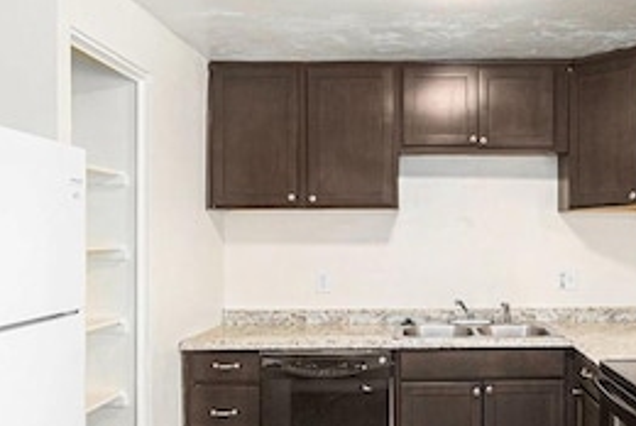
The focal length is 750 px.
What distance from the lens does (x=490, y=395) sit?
11.7 ft

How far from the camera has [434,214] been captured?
14.0 feet

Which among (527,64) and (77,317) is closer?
(77,317)

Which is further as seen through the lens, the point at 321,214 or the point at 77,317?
the point at 321,214

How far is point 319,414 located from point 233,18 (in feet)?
6.16

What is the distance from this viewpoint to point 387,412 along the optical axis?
3.61m

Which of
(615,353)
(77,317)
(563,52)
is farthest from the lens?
(563,52)

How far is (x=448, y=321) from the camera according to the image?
4187 millimetres

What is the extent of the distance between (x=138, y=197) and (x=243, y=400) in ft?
3.71

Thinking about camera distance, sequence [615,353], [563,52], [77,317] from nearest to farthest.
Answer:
[77,317], [615,353], [563,52]

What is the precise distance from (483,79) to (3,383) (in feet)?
9.32

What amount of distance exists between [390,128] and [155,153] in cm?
125

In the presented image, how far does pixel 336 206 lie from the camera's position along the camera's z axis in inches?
160

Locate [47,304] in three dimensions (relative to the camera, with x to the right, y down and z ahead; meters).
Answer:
(-0.73, 0.26, 2.20)

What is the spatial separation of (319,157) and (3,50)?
1.76 meters

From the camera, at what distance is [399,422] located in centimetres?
362

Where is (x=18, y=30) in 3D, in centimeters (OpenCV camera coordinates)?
(-97, -61, 268)

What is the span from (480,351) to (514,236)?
885mm

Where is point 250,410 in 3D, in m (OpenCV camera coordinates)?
(-0.31, 0.97, 3.73)

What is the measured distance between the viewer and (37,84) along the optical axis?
2.65 meters

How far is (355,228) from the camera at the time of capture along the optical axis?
4.32 metres

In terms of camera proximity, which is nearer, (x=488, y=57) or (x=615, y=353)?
(x=615, y=353)

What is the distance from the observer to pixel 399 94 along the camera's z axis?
4029 mm
